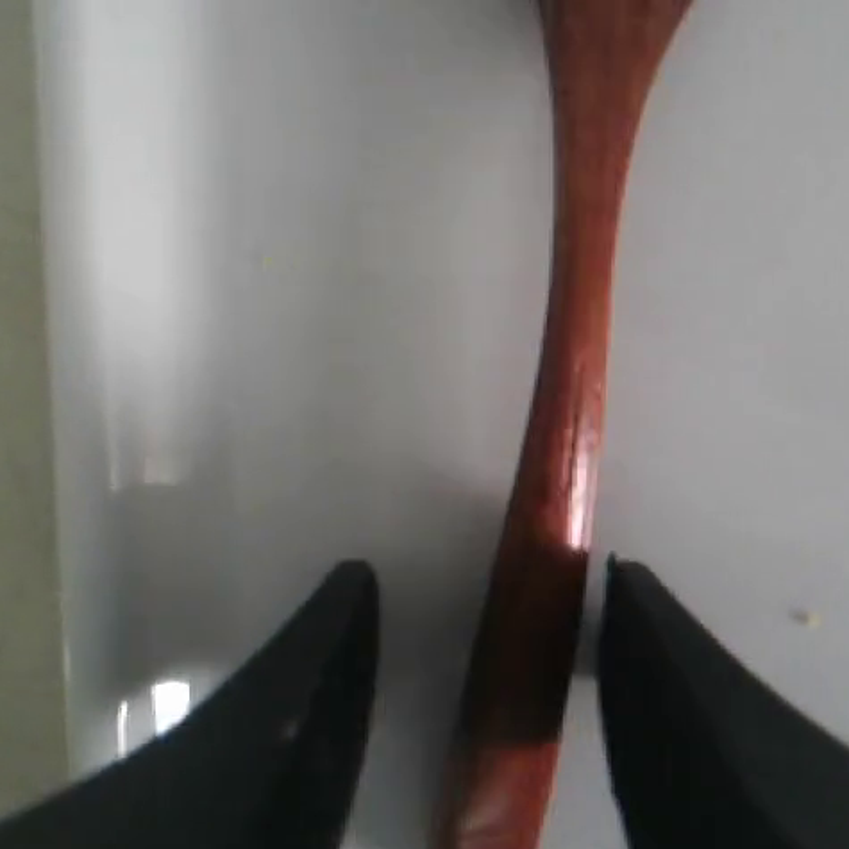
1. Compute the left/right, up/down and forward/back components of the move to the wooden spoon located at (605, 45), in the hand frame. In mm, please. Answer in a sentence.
The end effector reaches the wooden spoon located at (605, 45) with its fingertips after moving 14 millimeters right, 74 millimeters up and 11 millimeters forward.
